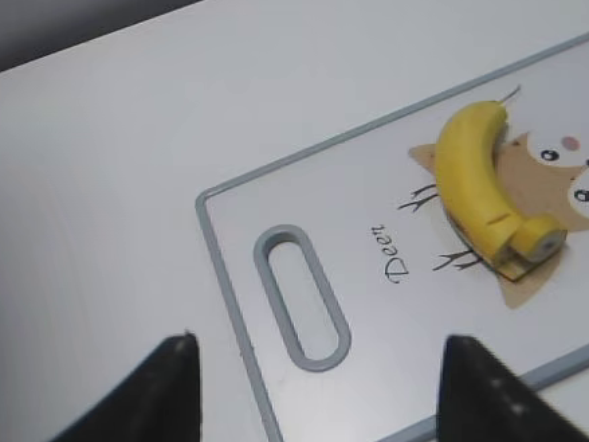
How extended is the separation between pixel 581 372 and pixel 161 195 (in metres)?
0.304

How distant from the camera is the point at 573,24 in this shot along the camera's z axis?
1.660ft

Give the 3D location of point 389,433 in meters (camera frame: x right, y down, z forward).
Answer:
(0.052, 0.115, 0.361)

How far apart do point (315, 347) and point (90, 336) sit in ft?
0.494

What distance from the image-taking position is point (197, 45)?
0.578 m

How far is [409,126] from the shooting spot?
475mm

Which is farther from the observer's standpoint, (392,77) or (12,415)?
(392,77)

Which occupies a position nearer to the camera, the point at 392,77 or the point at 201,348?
the point at 201,348

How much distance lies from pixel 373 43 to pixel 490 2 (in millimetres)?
103

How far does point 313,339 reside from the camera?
0.401m

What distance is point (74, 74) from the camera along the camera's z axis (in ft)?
1.921

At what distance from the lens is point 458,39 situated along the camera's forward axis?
0.522 m

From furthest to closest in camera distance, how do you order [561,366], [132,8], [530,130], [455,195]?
[132,8], [530,130], [455,195], [561,366]

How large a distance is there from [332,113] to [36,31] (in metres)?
0.309

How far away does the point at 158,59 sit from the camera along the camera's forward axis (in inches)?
22.67

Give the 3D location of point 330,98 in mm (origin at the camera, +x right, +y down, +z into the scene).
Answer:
(28, -96, 513)

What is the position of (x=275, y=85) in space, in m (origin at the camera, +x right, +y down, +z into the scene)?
(-0.015, -0.110, 0.533)

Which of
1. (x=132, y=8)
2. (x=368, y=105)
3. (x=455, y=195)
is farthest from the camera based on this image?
(x=132, y=8)

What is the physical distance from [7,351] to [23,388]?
0.032 metres

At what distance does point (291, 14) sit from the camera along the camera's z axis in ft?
1.899

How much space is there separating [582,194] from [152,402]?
384 mm

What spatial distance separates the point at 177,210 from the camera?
0.479 metres
